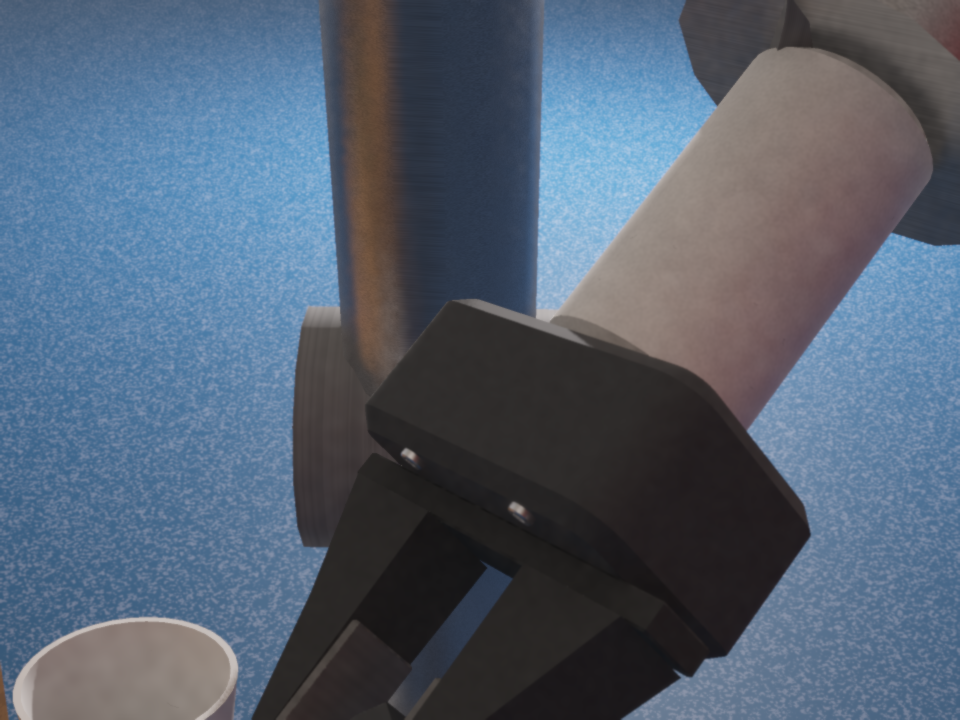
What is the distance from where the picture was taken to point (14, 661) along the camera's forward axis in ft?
2.64

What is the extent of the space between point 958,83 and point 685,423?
84 mm

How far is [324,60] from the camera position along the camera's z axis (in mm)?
543

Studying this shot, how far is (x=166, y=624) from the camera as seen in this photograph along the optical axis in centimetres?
66.1

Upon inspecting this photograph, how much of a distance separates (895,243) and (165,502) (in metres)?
0.77

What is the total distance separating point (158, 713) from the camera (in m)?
0.67

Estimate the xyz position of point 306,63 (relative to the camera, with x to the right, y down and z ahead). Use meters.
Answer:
(-0.237, -0.404, 2.077)

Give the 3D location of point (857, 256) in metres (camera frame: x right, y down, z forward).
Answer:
(0.071, -0.019, 0.287)

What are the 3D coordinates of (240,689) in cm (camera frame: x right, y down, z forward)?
(-12.3, 16.9, 78.3)

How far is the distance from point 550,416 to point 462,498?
0.119ft

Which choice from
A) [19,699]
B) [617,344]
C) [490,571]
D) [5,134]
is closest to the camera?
[617,344]

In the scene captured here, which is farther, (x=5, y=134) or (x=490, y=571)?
(x=5, y=134)

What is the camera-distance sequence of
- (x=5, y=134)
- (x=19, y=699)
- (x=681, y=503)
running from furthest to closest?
(x=5, y=134) → (x=19, y=699) → (x=681, y=503)

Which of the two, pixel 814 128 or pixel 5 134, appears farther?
pixel 5 134

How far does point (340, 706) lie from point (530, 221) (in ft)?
1.07

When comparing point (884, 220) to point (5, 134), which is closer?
point (884, 220)

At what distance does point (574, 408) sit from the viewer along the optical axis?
0.842 ft

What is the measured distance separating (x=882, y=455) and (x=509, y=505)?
813 mm

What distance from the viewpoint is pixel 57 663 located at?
0.65 meters

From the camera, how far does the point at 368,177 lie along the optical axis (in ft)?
1.81

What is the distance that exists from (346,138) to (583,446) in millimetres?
320

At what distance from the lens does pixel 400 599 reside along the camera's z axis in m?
0.29

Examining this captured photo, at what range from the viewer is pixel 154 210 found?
149.5 cm
